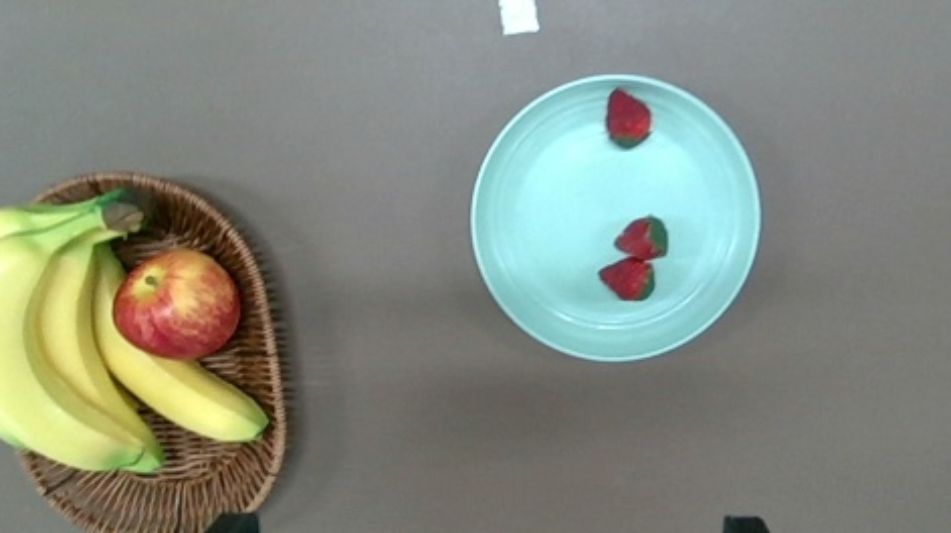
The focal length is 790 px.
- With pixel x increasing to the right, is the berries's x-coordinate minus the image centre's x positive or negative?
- positive
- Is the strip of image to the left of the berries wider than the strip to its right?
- yes
